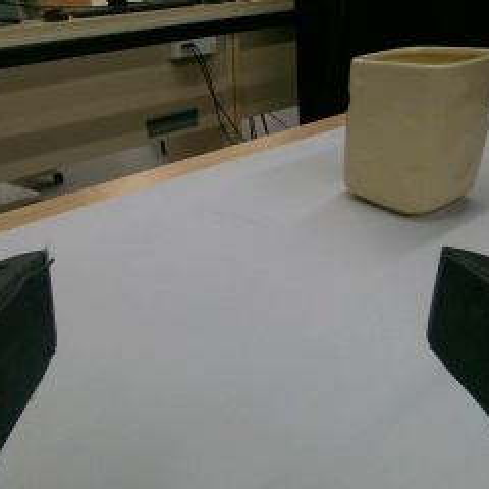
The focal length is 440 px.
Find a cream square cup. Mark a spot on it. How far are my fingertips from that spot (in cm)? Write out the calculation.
Where the fingertips would meet: at (234, 273), depth ≈ 11.4 cm
Cream square cup: at (422, 88), depth ≈ 28.5 cm
Forward = object depth - fingertip depth = 28.5 - 11.4 = 17.1 cm
Right of the fingertips ≈ 13.7 cm
Down from the fingertips ≈ -10.9 cm
Total distance = sqrt(forward^2 + right^2 + down^2) = sqrt(17.1^2 + 13.7^2 + (-10.9)^2) = 24.5 cm
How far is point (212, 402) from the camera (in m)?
0.20
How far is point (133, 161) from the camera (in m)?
2.27
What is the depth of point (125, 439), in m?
0.19
